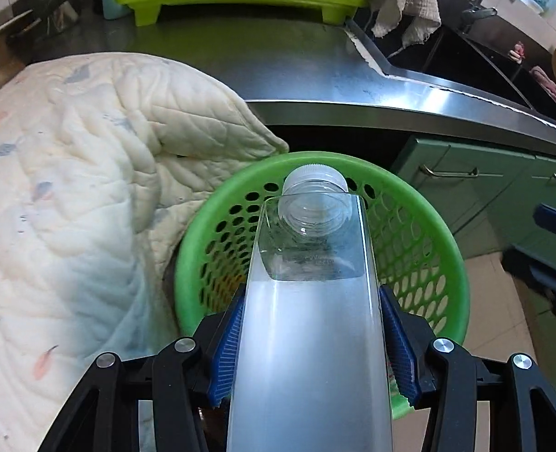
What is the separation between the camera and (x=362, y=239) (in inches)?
4.87

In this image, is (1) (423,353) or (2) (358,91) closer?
(1) (423,353)

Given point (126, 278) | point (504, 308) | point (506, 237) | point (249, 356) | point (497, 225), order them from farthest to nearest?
point (504, 308) → point (506, 237) → point (497, 225) → point (126, 278) → point (249, 356)

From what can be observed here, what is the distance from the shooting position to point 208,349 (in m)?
0.080

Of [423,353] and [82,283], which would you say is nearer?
[423,353]

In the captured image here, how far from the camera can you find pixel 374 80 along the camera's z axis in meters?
0.284

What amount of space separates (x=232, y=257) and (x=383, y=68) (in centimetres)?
30.0

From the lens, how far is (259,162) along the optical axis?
0.899 ft

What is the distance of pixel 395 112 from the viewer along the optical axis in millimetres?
265

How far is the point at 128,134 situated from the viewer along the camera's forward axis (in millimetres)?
200

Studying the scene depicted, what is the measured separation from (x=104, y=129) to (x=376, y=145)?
0.301 m

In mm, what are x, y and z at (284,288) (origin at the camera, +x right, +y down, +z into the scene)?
(2, 25, 113)

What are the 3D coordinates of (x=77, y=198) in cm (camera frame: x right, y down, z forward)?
(-13.9, -1.7, 15.8)

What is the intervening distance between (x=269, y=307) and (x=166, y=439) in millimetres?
68

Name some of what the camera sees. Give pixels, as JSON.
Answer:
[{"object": "clear plastic bottle", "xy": [313, 334]}]

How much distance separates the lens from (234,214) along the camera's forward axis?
0.918 feet

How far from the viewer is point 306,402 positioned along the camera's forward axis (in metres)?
0.076

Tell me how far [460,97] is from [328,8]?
0.241m
